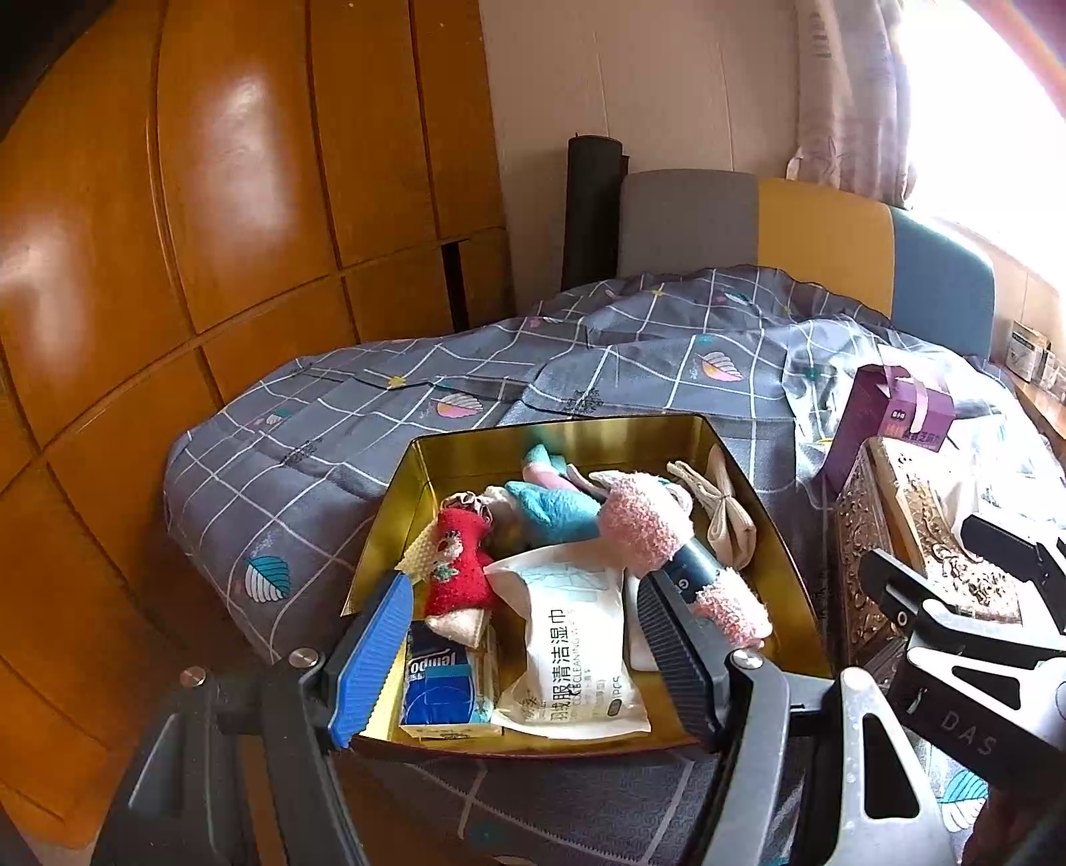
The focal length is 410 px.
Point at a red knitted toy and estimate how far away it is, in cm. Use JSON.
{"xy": [460, 593], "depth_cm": 21.5}
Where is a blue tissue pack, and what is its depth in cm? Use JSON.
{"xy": [450, 681], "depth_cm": 20.1}
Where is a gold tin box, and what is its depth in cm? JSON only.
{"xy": [446, 464], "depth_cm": 39.0}
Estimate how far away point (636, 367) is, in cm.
52.8
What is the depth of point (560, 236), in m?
1.295
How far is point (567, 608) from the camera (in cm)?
20.3
